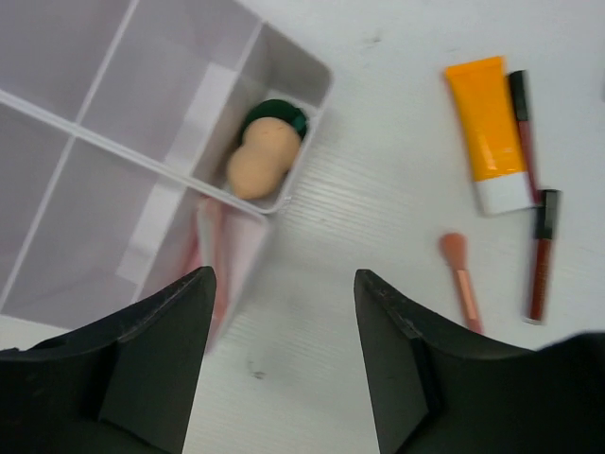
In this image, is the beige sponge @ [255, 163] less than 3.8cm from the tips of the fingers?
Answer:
No
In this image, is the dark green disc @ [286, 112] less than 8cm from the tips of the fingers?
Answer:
No
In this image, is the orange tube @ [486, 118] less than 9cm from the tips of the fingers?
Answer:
No
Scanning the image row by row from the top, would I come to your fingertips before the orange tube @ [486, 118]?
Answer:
No
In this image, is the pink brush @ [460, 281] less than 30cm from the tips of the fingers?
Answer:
Yes
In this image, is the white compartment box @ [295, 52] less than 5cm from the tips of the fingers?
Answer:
No
